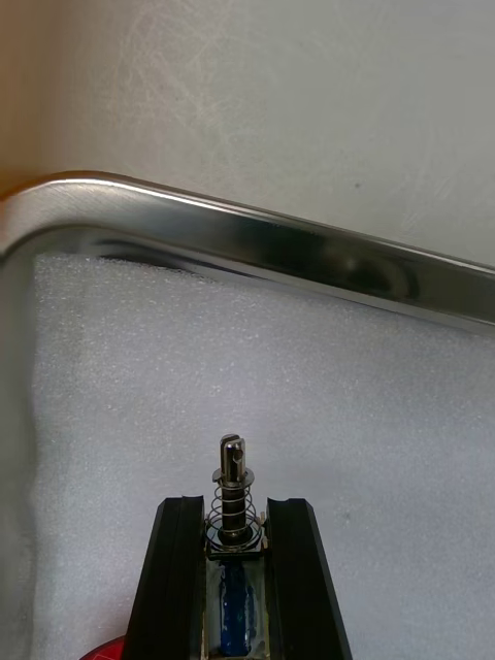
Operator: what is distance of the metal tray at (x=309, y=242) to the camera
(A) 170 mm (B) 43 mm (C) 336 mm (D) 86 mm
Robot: (D) 86 mm
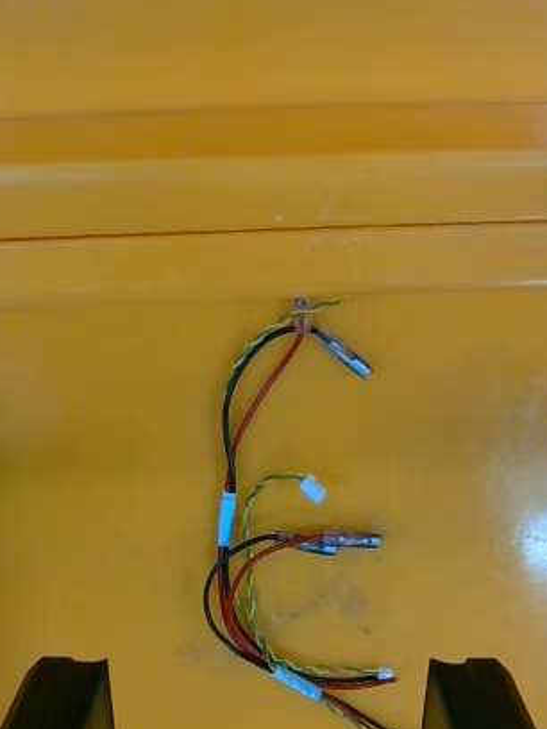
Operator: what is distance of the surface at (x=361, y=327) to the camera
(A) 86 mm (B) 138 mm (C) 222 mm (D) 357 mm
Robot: (C) 222 mm
